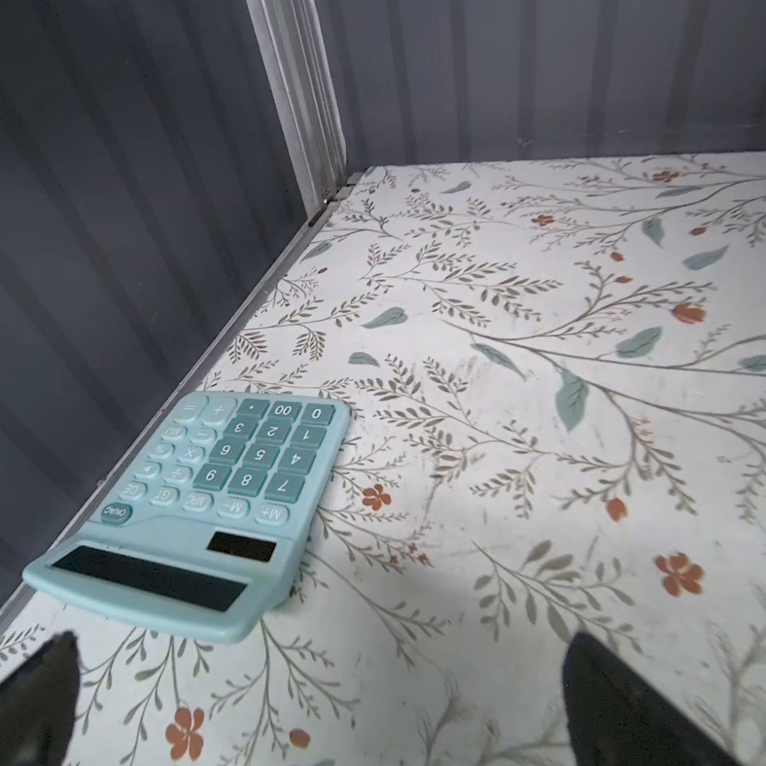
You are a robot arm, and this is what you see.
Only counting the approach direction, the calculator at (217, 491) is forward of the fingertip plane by 14.3 cm.
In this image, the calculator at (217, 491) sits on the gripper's left.
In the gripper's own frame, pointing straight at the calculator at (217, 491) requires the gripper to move down.
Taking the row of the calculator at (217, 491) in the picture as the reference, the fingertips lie below it.
